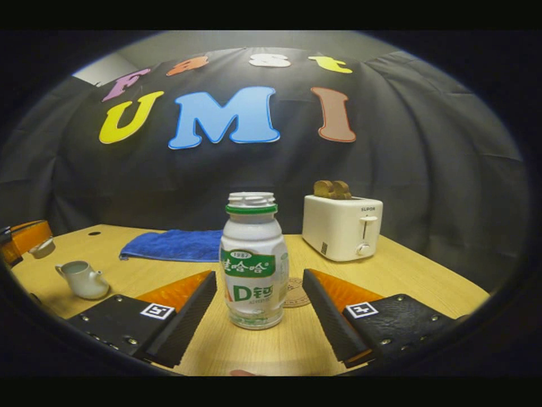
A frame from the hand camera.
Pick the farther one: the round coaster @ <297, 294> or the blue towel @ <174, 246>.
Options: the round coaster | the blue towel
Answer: the blue towel
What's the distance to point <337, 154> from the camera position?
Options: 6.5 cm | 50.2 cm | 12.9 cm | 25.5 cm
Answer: 50.2 cm
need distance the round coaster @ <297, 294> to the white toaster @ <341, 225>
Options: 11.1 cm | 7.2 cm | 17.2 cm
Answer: 17.2 cm
